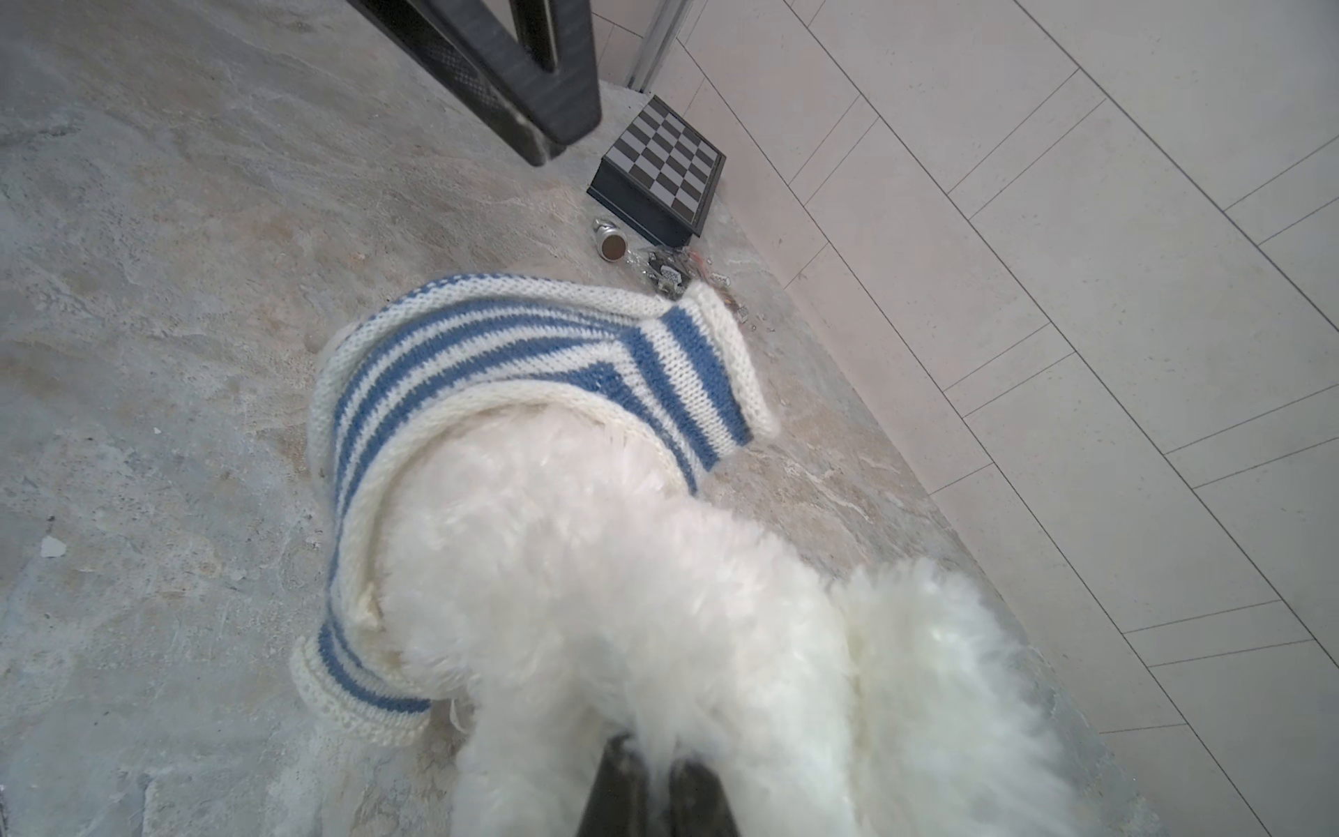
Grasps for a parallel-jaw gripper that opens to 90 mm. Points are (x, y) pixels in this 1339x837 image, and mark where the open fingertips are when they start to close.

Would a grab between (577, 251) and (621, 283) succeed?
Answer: No

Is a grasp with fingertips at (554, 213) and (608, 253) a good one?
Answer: No

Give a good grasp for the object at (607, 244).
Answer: [[580, 230], [633, 269]]

